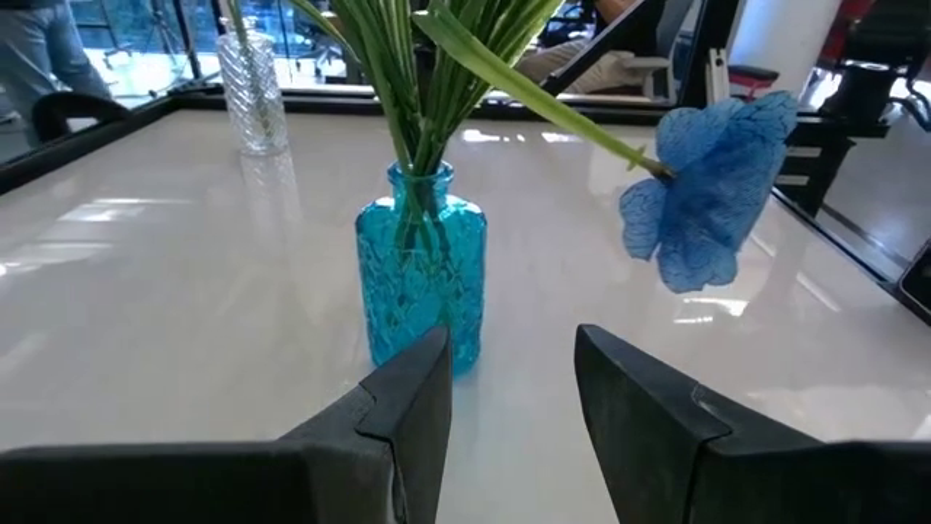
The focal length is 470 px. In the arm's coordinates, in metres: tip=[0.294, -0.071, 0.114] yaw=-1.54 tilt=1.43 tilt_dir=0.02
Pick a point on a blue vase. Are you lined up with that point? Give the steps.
Blue vase: pixel (422, 284)
Spot straight below the gripper: below the image
Gap right in the image ≈ -0.031 m
Gap up in the image ≈ 0.107 m
Image right, in the arm's axes = (cos(yaw), sin(yaw)) = (cos(-1.54), sin(-1.54)) = (0.031, -1.000)
Image up, in the arm's axes = (-sin(yaw), cos(yaw)) = (1.000, 0.031)
Move = gap right × image right + gap up × image up = -0.031 × (0.031, -1.000) + 0.107 × (1.000, 0.031) = (0.106, 0.034) m
New position = tip + move = (0.294, -0.071) + (0.106, 0.034) = (0.400, -0.037) m
Length of the move = √(0.106² + 0.034²) = 0.111 m
Lined up (within 0.02 m)? 0.111 ≥ 0.02, so no
